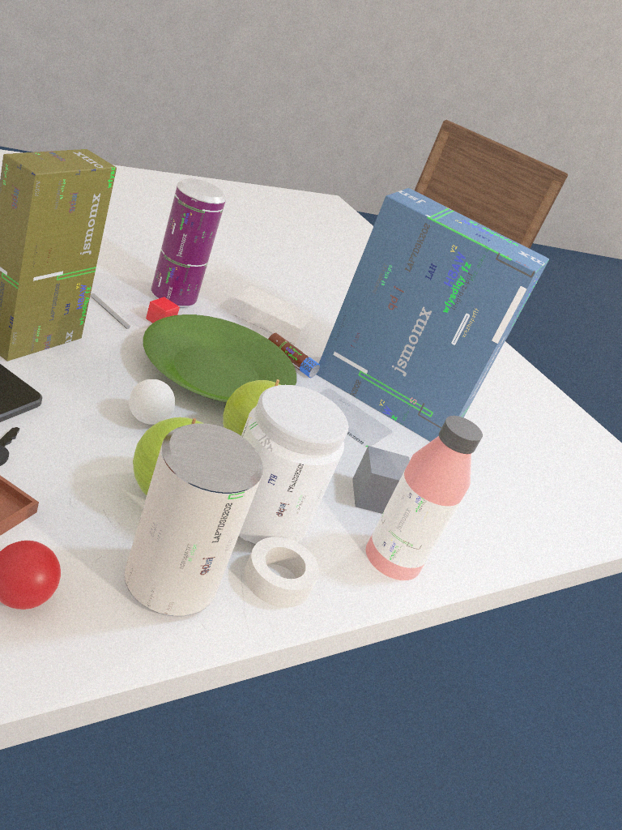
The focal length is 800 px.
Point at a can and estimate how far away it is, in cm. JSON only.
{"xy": [191, 518], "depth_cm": 48.9}
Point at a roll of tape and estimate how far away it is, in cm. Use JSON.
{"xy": [274, 584], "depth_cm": 57.1}
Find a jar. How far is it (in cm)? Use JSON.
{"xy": [291, 459], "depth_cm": 57.4}
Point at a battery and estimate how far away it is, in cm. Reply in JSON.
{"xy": [296, 356], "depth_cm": 86.5}
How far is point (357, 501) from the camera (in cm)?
70.6
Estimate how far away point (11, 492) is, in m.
0.577
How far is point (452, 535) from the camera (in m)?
0.722
